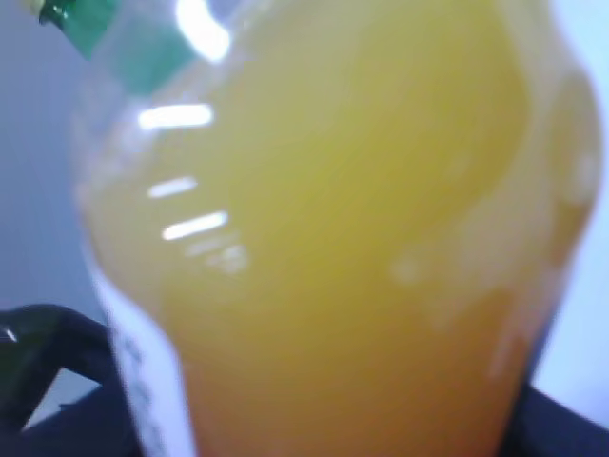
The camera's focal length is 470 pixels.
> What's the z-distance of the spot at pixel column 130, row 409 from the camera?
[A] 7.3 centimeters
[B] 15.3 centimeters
A
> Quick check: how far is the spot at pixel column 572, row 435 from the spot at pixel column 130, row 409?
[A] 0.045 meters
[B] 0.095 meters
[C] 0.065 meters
C
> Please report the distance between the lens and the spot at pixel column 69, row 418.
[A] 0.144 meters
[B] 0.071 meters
B
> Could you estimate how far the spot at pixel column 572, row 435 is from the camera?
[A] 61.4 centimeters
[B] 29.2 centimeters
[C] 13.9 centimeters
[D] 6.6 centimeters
D
